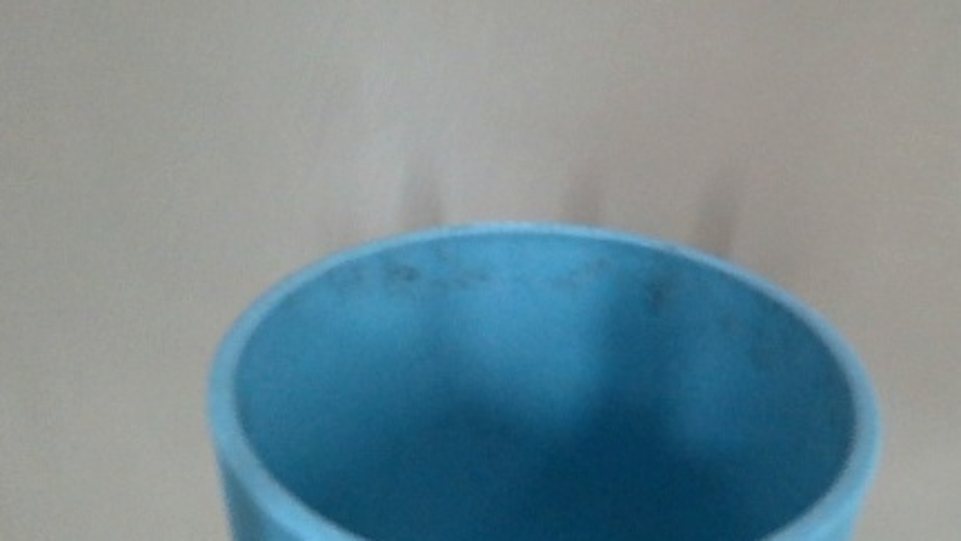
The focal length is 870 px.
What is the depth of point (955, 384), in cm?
54.6
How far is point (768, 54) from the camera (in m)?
0.420
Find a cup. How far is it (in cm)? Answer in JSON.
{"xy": [548, 466], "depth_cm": 16.5}
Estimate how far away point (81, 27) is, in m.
0.398
